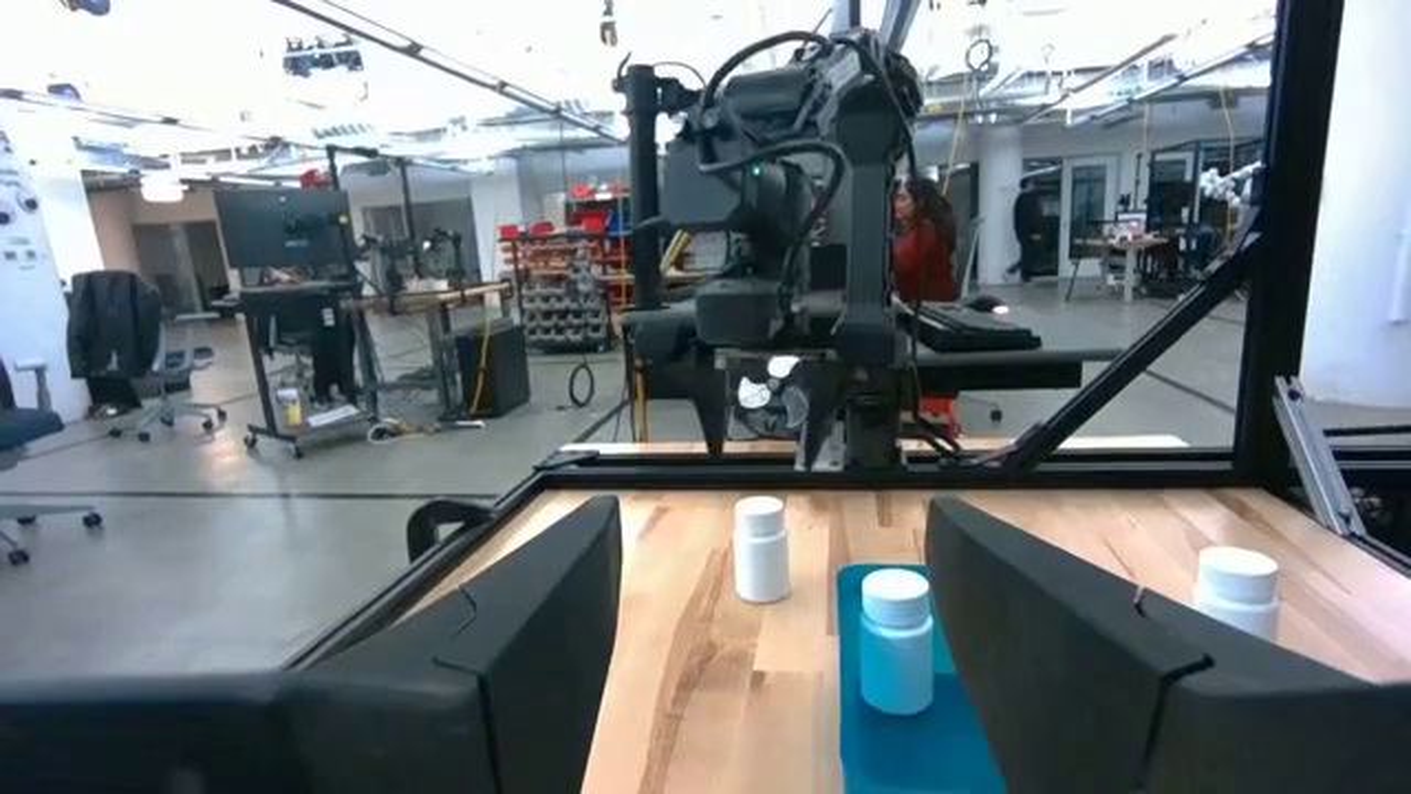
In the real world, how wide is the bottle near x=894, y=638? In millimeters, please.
37

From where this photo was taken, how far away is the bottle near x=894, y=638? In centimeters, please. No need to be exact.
38

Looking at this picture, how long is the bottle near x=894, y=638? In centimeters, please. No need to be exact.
8

